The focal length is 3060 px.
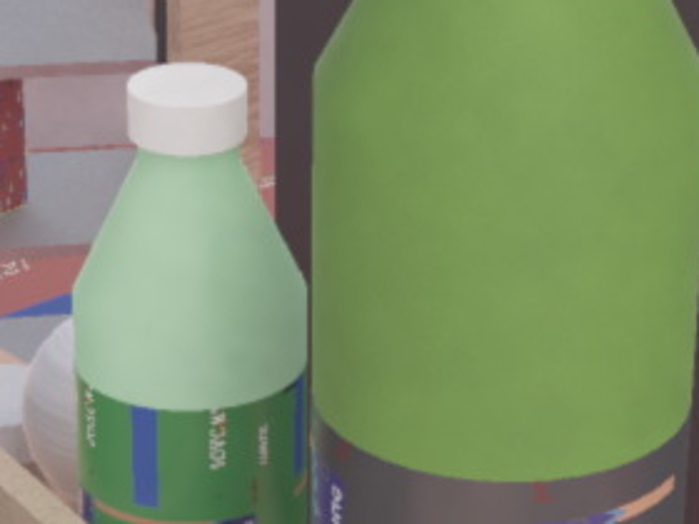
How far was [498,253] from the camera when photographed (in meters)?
0.645

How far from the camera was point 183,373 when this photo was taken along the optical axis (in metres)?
0.779

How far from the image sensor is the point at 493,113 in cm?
63.6

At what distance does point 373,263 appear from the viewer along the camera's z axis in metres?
0.659

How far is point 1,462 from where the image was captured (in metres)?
0.838

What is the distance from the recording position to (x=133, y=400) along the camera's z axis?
0.786 m

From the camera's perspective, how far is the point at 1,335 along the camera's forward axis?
8.520 ft

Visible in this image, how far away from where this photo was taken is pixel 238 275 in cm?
77.9

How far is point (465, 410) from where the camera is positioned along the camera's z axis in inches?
26.06
